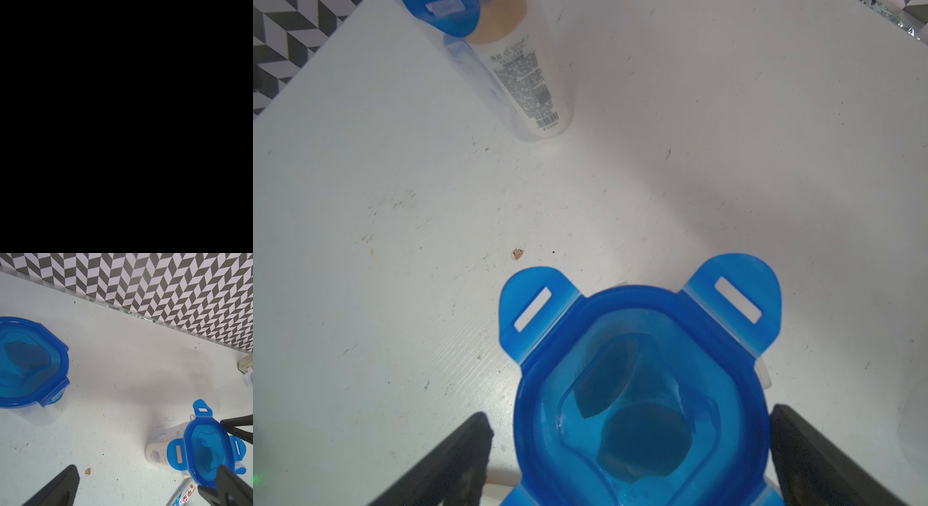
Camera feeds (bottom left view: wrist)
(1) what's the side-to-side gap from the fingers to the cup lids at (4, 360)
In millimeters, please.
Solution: Left 134 millimeters
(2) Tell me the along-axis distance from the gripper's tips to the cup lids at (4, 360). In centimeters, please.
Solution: About 7.4 centimeters
